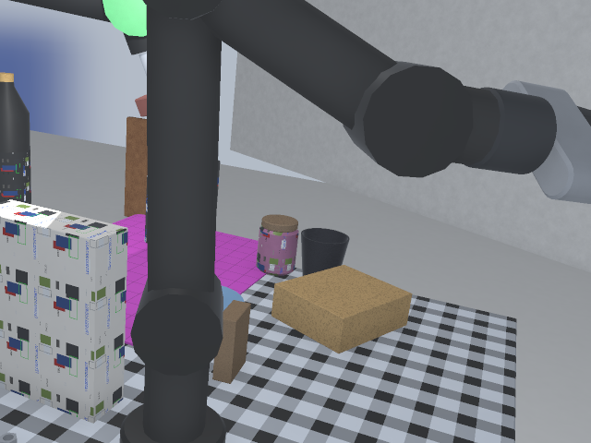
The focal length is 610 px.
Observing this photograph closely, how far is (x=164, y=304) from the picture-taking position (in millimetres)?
542

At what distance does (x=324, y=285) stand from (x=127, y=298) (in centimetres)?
32.1

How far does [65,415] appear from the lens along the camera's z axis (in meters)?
0.680

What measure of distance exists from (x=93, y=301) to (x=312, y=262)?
529 mm

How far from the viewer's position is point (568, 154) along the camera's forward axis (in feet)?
1.669

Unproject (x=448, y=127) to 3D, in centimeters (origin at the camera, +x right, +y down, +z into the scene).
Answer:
(11.4, -7.0, 46.2)

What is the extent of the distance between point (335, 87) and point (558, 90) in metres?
0.237

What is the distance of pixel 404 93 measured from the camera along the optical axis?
451 millimetres

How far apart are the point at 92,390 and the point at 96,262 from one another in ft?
0.497

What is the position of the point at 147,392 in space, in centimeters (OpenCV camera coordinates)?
(-14.7, 17.1, 60.0)

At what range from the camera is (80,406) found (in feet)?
2.209

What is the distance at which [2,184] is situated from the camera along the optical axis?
1.237 metres

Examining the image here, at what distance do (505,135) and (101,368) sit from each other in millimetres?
479

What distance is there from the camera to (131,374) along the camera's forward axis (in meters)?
0.778

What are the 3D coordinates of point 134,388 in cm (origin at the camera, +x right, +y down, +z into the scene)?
(-20.0, 20.7, 74.9)

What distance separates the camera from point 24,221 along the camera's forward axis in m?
0.644

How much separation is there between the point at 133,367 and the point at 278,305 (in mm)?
265

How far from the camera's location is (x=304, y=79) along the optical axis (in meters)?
0.483
